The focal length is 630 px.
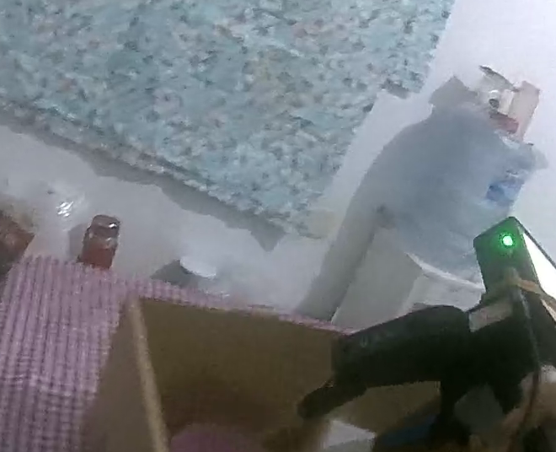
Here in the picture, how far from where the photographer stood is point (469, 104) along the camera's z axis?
160.7 cm

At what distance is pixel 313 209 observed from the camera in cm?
170.8

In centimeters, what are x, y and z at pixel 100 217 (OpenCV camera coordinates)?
(-41.9, -2.7, 146.4)

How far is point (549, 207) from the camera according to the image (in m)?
1.937

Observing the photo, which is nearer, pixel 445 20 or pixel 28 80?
pixel 28 80

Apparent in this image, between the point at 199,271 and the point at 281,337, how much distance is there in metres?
1.194

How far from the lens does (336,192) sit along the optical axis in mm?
1707

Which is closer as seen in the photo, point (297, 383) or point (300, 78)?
point (297, 383)

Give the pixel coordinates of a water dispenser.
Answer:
(457, 203)

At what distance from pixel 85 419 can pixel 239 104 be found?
1.176 meters

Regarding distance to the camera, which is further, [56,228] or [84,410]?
[56,228]

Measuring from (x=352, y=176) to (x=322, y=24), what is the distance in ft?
1.391

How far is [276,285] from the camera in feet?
5.794

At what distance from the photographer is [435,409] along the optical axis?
0.410m

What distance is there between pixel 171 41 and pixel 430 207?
779 millimetres

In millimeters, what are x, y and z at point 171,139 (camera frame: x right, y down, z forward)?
(-247, -210, 1486)

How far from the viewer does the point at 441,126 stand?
5.439 feet

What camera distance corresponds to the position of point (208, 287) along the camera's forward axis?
1.585 m
